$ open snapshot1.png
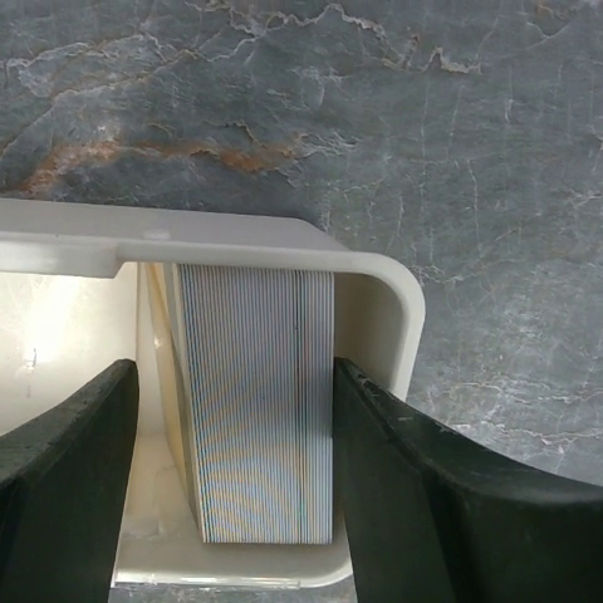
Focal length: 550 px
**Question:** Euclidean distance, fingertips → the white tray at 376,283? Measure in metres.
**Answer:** 0.05

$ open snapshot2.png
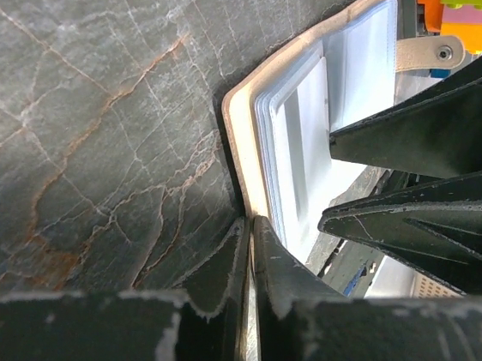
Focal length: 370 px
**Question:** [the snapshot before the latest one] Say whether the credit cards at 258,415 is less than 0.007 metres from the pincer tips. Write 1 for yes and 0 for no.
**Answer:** 0

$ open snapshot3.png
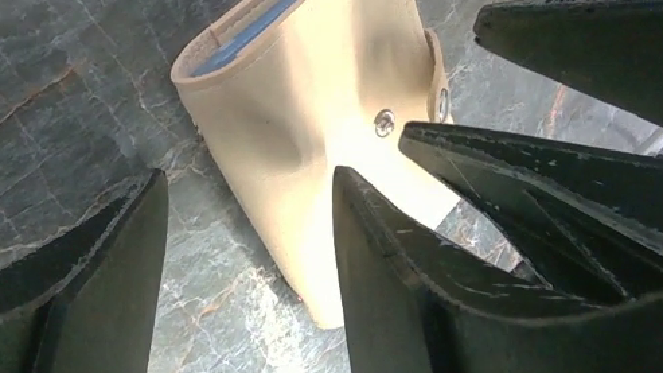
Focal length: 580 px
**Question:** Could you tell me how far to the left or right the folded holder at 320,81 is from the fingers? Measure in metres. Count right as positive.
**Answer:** 0.02

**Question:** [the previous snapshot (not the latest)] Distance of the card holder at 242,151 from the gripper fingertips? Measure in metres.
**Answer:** 0.03

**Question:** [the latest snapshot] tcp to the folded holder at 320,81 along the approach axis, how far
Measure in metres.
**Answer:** 0.02

